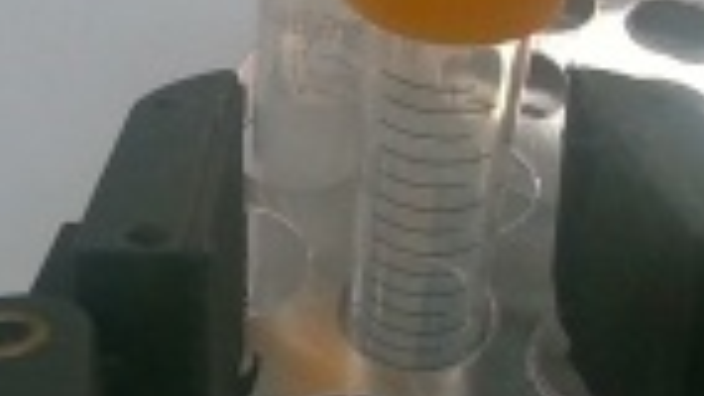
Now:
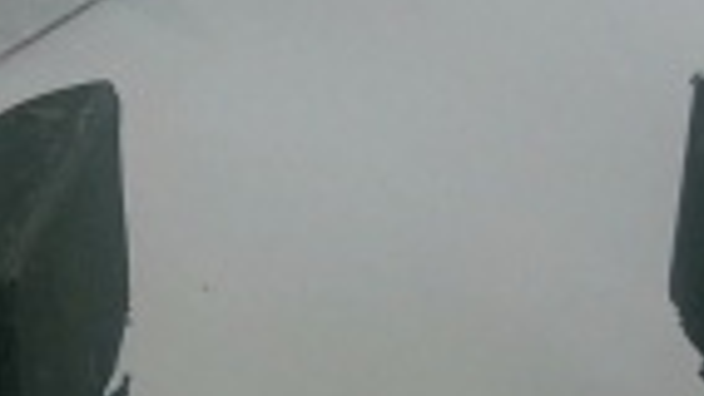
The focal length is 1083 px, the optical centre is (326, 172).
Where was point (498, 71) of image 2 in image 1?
out of view
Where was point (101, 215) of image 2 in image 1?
on the gripper
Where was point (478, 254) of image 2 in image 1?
out of view
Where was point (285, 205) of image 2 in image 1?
out of view
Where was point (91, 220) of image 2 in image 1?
on the gripper
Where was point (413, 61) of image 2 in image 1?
out of view
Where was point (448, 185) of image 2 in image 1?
out of view
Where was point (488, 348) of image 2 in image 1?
out of view
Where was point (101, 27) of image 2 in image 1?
out of view
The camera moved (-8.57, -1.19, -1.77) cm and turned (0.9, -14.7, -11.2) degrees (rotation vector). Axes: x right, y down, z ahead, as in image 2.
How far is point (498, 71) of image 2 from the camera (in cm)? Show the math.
Same point in image 1: out of view, so can't triangulate
Depth by eye ≈ 32.1 cm
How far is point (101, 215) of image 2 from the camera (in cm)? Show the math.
Same point in image 1: it moves with the camera, so can't triangulate
Depth by eye ≈ 9.3 cm
